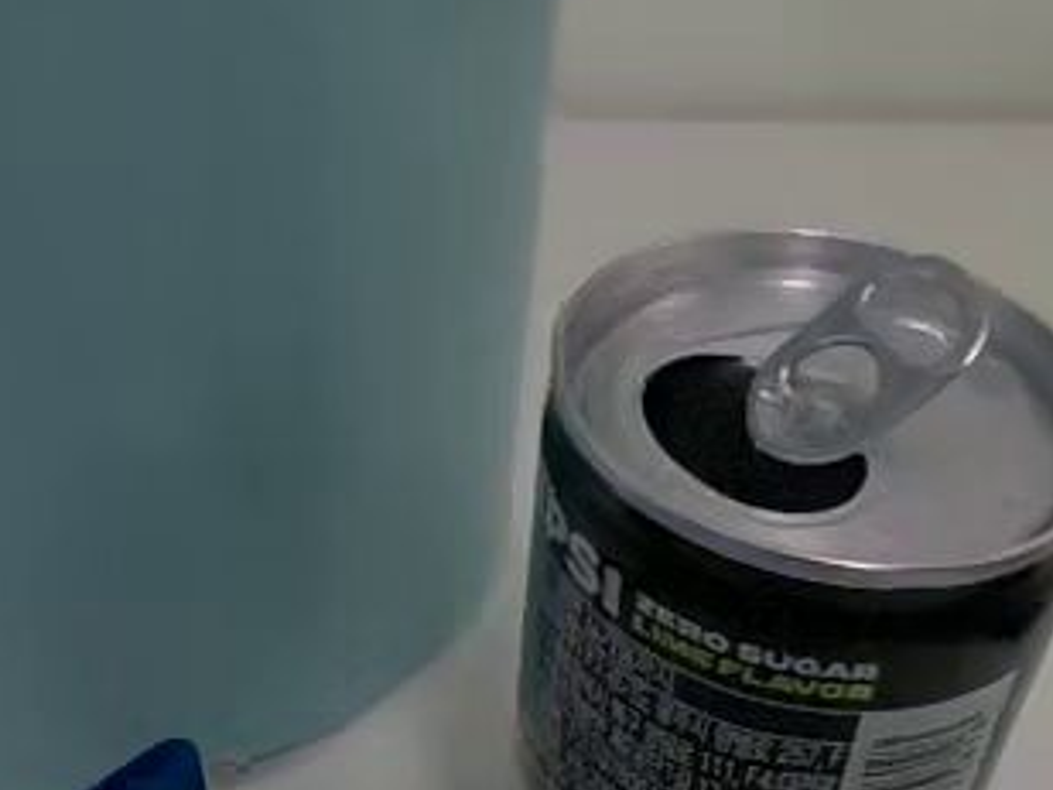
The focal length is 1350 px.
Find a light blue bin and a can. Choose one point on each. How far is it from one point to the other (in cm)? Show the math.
Light blue bin: pixel (217, 42), depth: about 13.5 cm
Can: pixel (794, 658), depth: about 10.7 cm
Gap across the image: about 8.0 cm
Depth gap = 13.5 - 10.7 = 2.8 cm
Straight-line distance = sqrt(gap across the image^2 + depth gap^2) = sqrt(8.0^2 + 2.8^2) = 8.5 cm
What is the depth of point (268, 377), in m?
0.16
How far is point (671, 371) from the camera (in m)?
0.12
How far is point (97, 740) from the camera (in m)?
0.18
